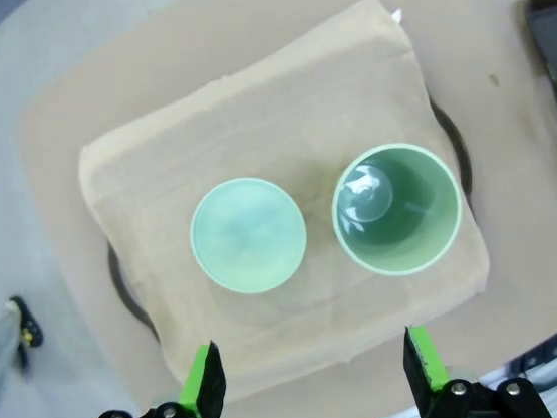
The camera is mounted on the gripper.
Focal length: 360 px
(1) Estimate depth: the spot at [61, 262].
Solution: 15.9 inches
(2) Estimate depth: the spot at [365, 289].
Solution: 15.9 inches
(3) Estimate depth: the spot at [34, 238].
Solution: 43.0 inches
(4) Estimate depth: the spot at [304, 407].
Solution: 17.2 inches
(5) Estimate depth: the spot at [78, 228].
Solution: 15.7 inches
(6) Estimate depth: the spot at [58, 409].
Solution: 46.4 inches
